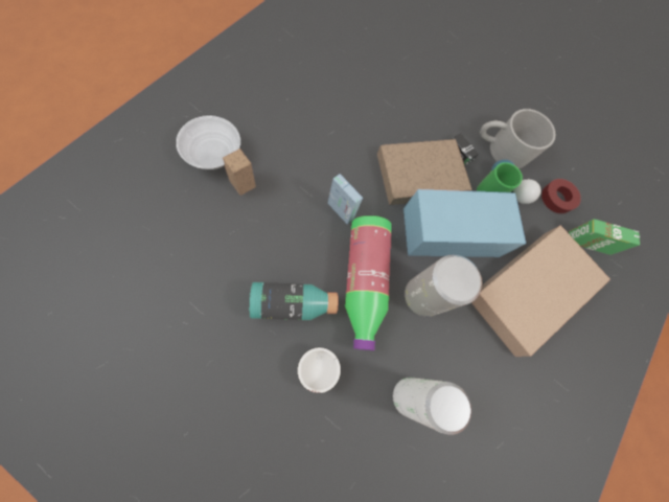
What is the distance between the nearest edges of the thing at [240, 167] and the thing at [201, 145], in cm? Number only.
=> 1.0
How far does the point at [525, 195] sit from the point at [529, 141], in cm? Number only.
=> 13.7
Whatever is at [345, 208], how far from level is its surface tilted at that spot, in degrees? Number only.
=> 90
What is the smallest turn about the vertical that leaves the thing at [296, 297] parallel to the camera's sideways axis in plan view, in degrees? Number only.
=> 1
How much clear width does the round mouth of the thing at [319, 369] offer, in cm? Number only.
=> 5.2
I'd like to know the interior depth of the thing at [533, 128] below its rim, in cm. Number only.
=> 6.3
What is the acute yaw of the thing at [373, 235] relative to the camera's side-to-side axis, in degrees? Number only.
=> 85
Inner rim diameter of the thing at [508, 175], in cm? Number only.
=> 4.3
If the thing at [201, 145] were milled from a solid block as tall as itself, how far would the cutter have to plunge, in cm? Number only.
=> 3.3
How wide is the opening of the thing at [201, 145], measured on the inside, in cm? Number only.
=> 9.6
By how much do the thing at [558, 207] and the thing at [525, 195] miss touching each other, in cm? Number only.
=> 2.4
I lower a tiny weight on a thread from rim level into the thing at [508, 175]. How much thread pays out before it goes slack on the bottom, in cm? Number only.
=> 5.6
